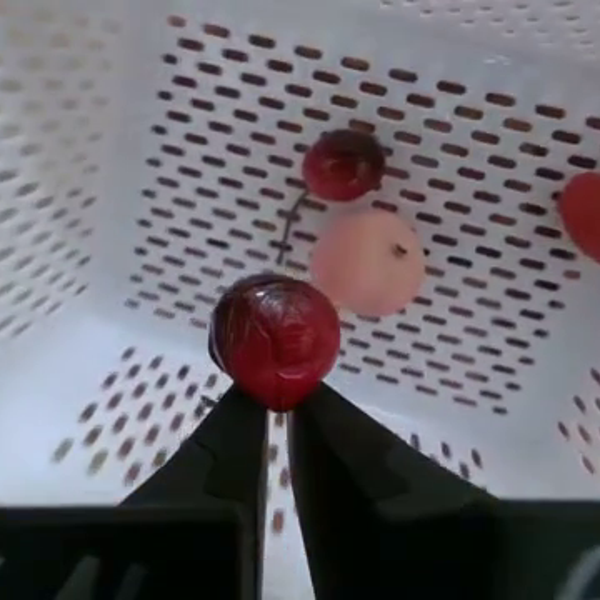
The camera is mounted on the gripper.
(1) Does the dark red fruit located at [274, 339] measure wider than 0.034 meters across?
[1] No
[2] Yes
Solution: 1
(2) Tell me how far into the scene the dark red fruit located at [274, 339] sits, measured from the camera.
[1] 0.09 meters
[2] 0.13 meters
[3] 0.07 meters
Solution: 1
